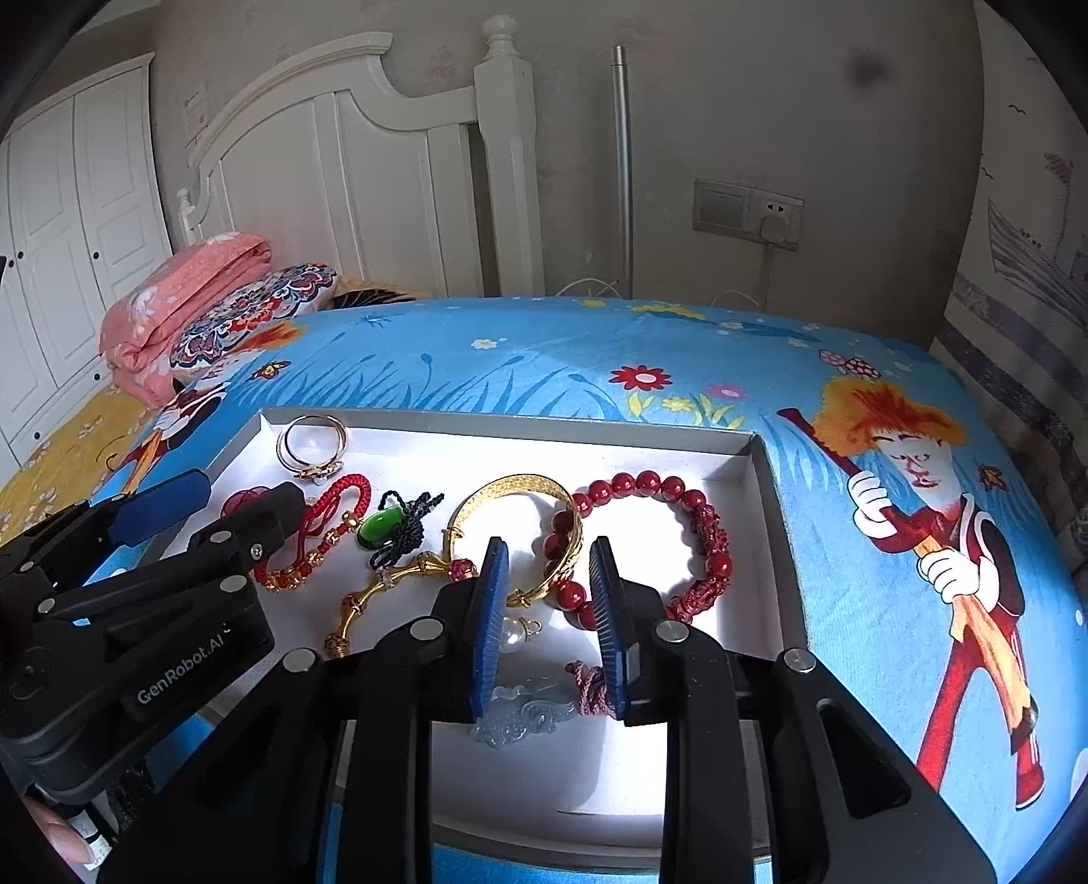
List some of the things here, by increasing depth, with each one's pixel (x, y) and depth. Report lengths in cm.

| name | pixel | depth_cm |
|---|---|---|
| white shallow box | [589, 793] | 10.0 |
| gold bangle | [336, 644] | 13.8 |
| gold ring bracelet | [336, 643] | 13.9 |
| pearl pendant | [514, 633] | 14.1 |
| red bead bracelet | [571, 596] | 14.7 |
| green pendant black cord | [408, 535] | 17.4 |
| red braided bracelet | [315, 519] | 18.2 |
| gold bangle | [516, 483] | 18.7 |
| gold ring bracelet | [318, 473] | 20.0 |
| white wooden headboard | [319, 156] | 67.1 |

